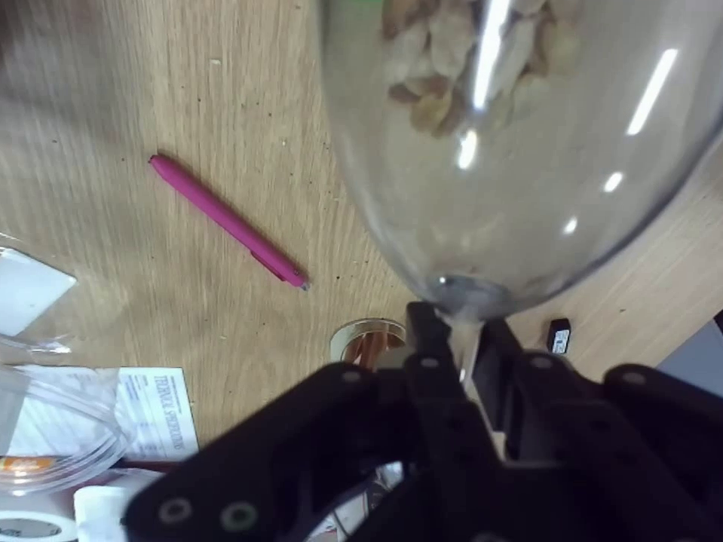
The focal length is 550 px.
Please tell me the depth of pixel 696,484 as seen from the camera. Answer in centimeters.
10.8
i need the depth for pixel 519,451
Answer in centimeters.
12.9
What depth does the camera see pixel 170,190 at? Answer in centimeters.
33.8
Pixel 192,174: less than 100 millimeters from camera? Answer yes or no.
No.
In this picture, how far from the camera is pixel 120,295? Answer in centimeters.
41.4
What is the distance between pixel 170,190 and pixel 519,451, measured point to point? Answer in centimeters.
27.5
